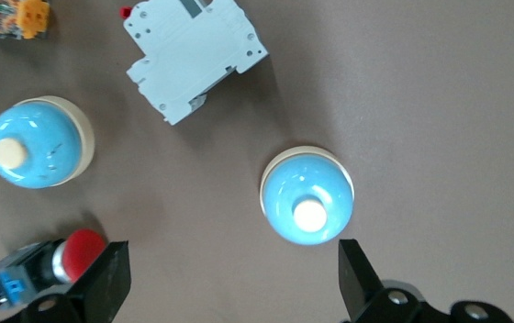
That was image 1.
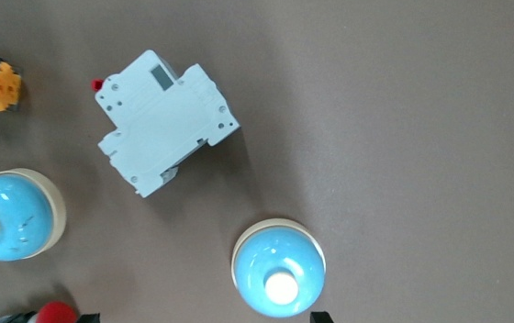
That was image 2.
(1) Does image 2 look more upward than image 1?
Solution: yes
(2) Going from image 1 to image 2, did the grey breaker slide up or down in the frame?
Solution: down
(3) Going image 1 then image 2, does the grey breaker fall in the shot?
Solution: yes
